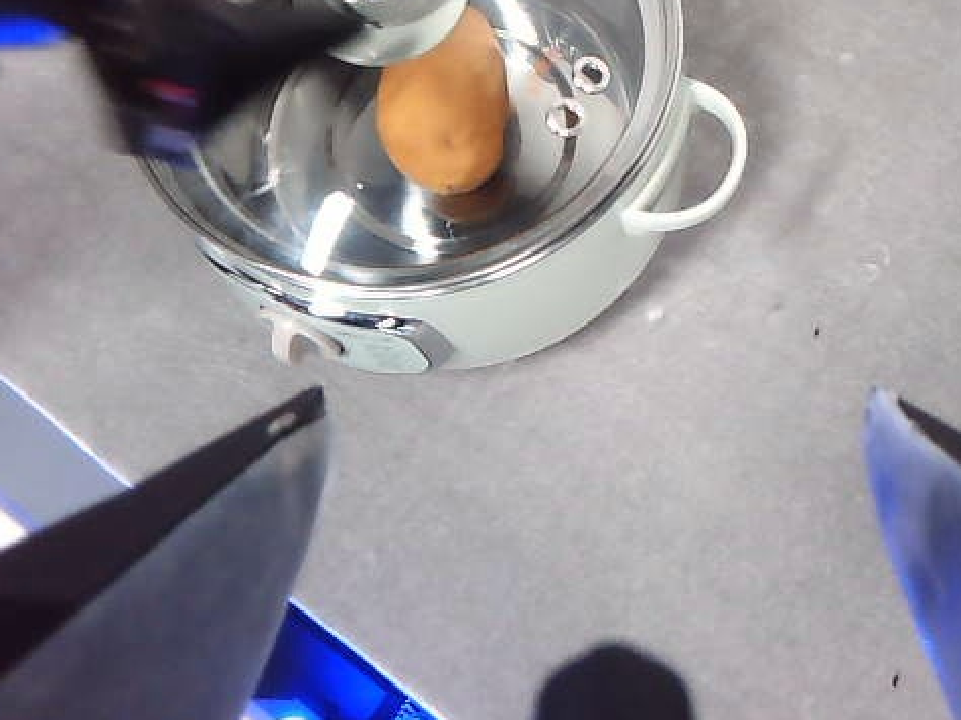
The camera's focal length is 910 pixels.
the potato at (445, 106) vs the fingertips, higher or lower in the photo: Higher
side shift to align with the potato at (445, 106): Left by 7.1 centimetres
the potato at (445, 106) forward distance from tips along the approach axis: 29.9 centimetres
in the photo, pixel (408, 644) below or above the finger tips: Below
